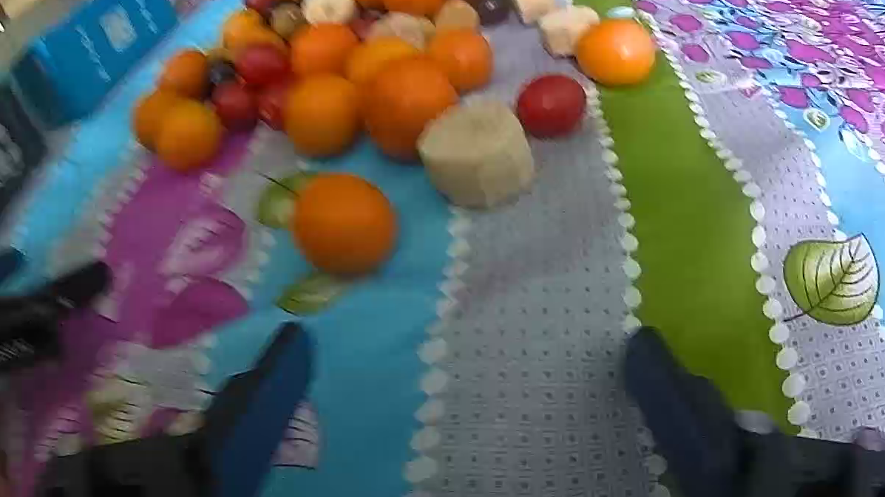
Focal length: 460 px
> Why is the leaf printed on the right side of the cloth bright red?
The leaf printed on the right side is actually pale green, not red.
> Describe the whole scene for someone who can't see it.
A group of round orange and red items, along with some pale cut chunks, is gathered towards the top of a brightly patterned cloth. The cloth has blue, grey, green and purple bands with printed leaves and rows of white dots. Dark, blurry gripper fingers reach in from the bottom of the view.
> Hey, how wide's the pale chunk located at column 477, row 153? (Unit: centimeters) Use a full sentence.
In reality, the pale chunk located at column 477, row 153 is 3.6 cm wide.
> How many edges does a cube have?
A cube has twelve edges.
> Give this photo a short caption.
Colourful produce on a patterned cloth
